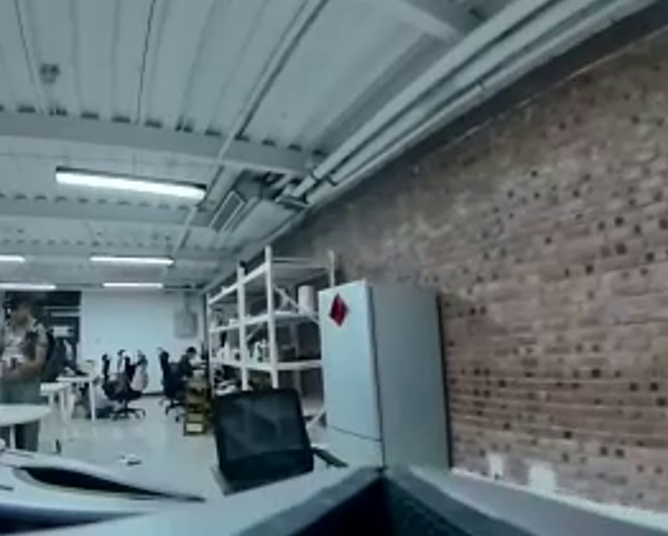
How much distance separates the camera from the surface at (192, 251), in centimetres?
480.6
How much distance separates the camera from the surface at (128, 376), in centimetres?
508.5
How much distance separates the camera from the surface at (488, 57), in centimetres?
157.8
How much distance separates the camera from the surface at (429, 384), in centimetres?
202.5
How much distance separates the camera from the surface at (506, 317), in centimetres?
179.8
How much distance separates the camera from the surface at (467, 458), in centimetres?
195.3
